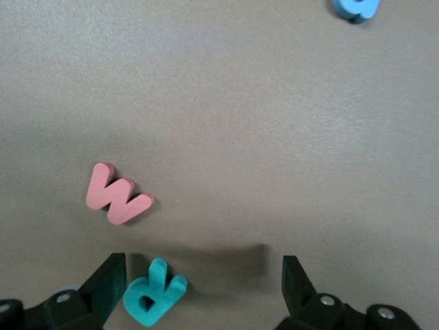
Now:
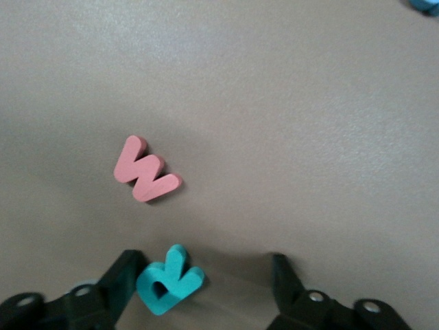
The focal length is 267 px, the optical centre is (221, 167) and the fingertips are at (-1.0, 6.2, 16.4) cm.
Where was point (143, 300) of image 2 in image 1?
[132, 315]
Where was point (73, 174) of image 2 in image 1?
[44, 207]
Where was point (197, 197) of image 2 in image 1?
[171, 211]
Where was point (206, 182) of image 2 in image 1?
[177, 196]
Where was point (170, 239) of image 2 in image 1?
[151, 254]
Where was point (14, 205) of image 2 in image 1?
out of view
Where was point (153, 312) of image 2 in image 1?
[144, 324]
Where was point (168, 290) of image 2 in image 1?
[155, 302]
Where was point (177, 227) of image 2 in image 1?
[155, 242]
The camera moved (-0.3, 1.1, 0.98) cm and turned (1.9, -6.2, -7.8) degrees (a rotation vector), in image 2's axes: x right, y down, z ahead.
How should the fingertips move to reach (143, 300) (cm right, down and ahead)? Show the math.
In image 1: (132, 315)
Lens distortion: small
Without the rotation = (132, 315) rotated by (-1.9, 6.2, 7.8) degrees = (142, 310)
Parallax in y = 310 - 300 = 10 px
Pixels from centre = 310 - 167 = 143 px
Depth = (focal length × move down - pixels from centre × move ahead) / parallax = (267 × 1.1 - 143 × 0.98) / 10 = (293.7 - 140.14) / 10 = 153.56 / 10 = 15.4 cm
Right of the camera = (x - centre x) × depth / focal length = (143 - 221) × 15.4 / 267 = -4.5 cm
Down from the camera = (y - centre y) × depth / focal length = (300 - 167) × 15.4 / 267 = 7.7 cm
From the fingertips = (right, down, depth) - fingertips = (-4.5, 7.7, 15.4) - (-1.0, 6.2, 16.4) = (-3.5, 1.5, -1.0) cm
Between the fingers? maybe
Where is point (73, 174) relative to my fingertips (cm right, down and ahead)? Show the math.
In image 1: (44, 207)
Lens distortion: small
Without the rotation = (44, 207) rotated by (-1.9, 6.2, 7.8) degrees = (78, 192)
Parallax in y = 192 - 174 = 18 px
Pixels from centre = 192 - 167 = 25 px
Depth = (focal length × move down - pixels from centre × move ahead) / parallax = (267 × 1.1 - 25 × 0.98) / 18 = (293.7 - 24.5) / 18 = 269.2 / 18 = 15.0 cm
Right of the camera = (x - centre x) × depth / focal length = (73 - 221) × 15.0 / 267 = -8.3 cm
Down from the camera = (y - centre y) × depth / focal length = (174 - 167) × 15.0 / 267 = 0.4 cm
From the fingertips = (right, down, depth) - fingertips = (-8.3, 0.4, 15.0) - (-1.0, 6.2, 16.4) = (-7.3, -5.8, -1.4) cm
Between the fingers? no
